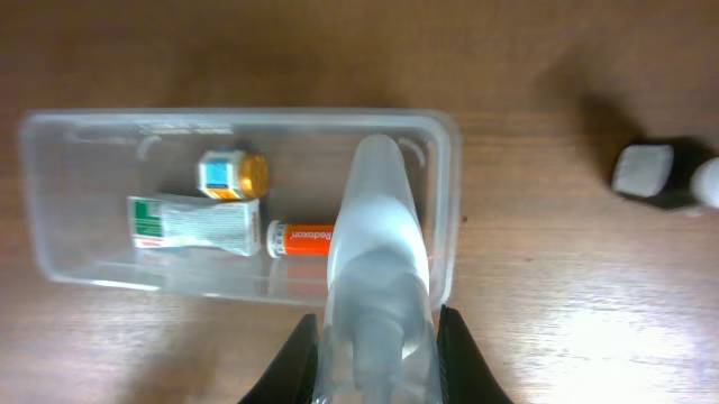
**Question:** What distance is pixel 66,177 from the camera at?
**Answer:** 39.0 cm

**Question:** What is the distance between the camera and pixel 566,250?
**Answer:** 31.8 cm

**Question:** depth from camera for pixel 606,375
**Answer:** 32.9 cm

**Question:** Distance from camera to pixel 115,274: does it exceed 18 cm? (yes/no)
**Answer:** Yes

